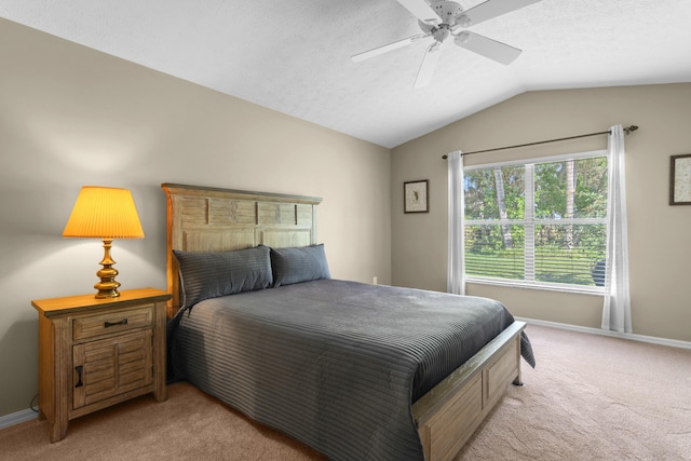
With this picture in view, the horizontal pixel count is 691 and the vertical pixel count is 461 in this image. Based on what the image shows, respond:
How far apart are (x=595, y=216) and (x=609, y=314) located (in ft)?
3.49

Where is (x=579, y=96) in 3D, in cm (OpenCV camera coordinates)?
(259, -148, 375)

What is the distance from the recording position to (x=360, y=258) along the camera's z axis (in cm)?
478

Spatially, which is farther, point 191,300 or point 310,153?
point 310,153

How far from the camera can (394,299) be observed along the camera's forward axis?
2.54 metres

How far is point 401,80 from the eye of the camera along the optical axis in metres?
3.46

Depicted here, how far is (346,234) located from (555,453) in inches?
126

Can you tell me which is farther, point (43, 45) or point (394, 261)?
point (394, 261)

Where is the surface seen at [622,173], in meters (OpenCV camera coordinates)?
(2.83, -0.59, 3.46)

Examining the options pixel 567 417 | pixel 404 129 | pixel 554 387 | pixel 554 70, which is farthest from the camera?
pixel 404 129

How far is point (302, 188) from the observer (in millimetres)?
3973

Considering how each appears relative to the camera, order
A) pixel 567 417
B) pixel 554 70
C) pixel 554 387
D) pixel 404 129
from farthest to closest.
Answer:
pixel 404 129, pixel 554 70, pixel 554 387, pixel 567 417

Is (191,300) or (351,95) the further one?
(351,95)

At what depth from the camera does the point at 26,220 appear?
6.97 feet

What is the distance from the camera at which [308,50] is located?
275 centimetres

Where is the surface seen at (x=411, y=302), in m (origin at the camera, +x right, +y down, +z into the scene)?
(0.48, 0.52, 2.43)

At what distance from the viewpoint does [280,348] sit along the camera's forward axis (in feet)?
5.97

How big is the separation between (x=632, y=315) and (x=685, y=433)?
1.91 meters

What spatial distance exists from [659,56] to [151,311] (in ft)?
14.7

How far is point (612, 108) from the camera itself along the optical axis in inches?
140

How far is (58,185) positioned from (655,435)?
13.0ft

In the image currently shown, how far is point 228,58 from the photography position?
8.89ft

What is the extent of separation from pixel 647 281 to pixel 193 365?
427cm
